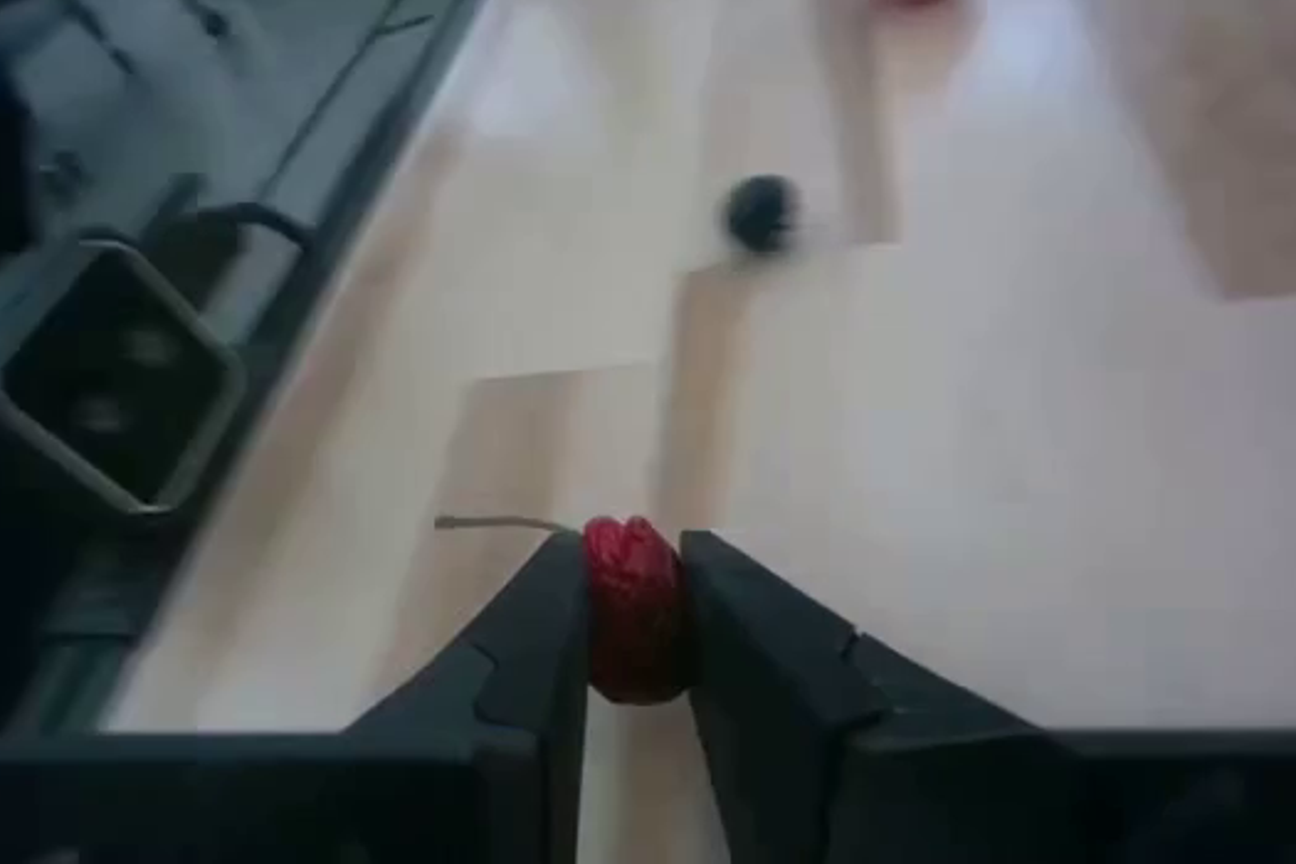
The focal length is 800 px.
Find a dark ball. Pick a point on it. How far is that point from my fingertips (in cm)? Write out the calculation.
Where the fingertips would meet: pixel (632, 561), depth ≈ 10.9 cm
Dark ball: pixel (764, 198), depth ≈ 15.7 cm
Forward = object depth - fingertip depth = 15.7 - 10.9 = 4.8 cm
Right of the fingertips ≈ 3.1 cm
Down from the fingertips ≈ -6.3 cm
Total distance = √(forward² + right² + down²) = √(4.8² + 3.1² + (-6.3)²) = 8.5 cm
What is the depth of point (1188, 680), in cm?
9.1
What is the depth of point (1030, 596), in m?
0.103
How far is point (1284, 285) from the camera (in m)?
0.119
